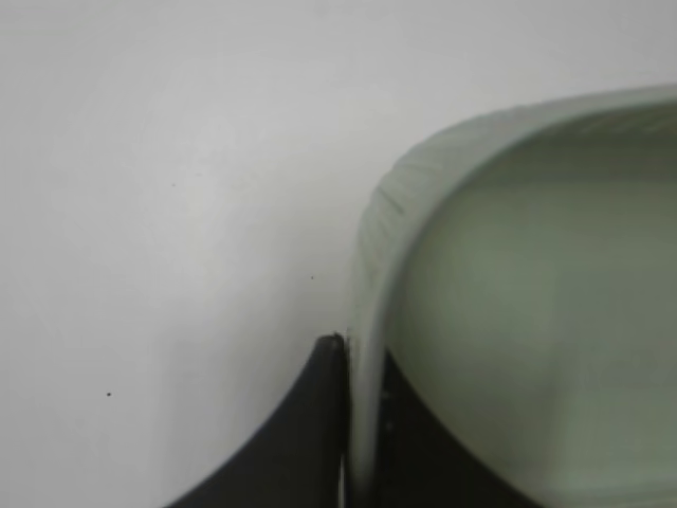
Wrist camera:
The distance from the camera to the surface at <186, 433> is 0.22 meters.
The direct distance between the surface at <565, 301> and the surface at <584, 100> works out to 0.11 meters.
In the real scene, the surface at <186, 433> and the surface at <626, 386> are separated by 0.17 meters, point to point.
Between the surface at <641, 198> and the surface at <564, 102>, the lens is nearest to the surface at <641, 198>.
